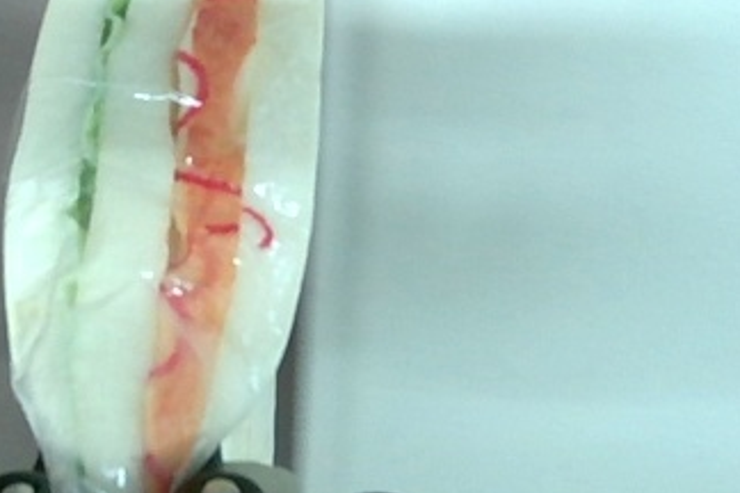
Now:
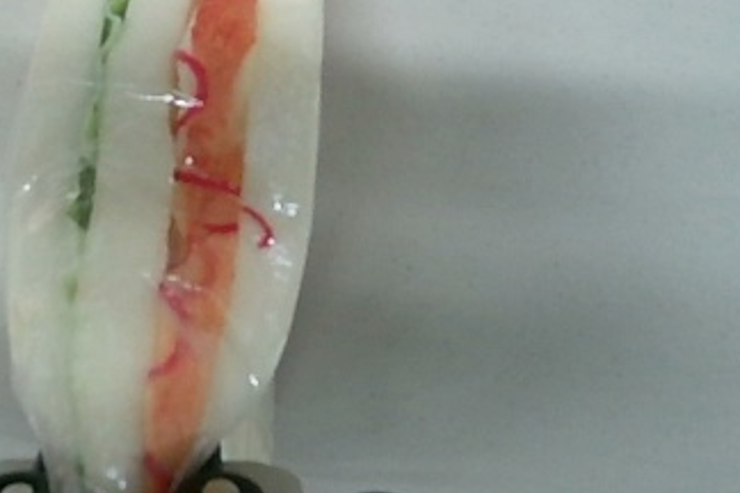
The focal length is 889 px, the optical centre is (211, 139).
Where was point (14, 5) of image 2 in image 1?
[727, 89]
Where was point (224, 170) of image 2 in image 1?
moved
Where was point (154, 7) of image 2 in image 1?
moved
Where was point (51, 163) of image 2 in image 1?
moved
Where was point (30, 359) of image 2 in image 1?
moved
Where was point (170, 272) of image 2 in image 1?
moved
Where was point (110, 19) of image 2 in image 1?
moved
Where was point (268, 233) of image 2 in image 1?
moved
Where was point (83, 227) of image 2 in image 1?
moved
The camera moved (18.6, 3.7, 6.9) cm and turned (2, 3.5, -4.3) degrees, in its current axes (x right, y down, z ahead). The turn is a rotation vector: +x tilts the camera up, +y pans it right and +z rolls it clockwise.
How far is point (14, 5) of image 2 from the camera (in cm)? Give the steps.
Match in image 1: (727, 89)
Lens distortion: small
With the camera's turn undone = (727, 89) rotated by (-2, -3.5, 4.3) degrees = (658, 157)
Disparity in x = 658 − 14 = 644 px
Pixels from centre = 658 − 211 = 447 px
Depth = (focal length × move right − pixels from centre × move ahead) / disparity = (889 × 18.6 − 447 × 6.9) / 644 = (16535.4 − 3084.3) / 644 = 13451.1 / 644 = 20.9 cm
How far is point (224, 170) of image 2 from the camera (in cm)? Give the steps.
Match in image 1: it moved, so can't triangulate
Estimated depth ≈ 13.2 cm
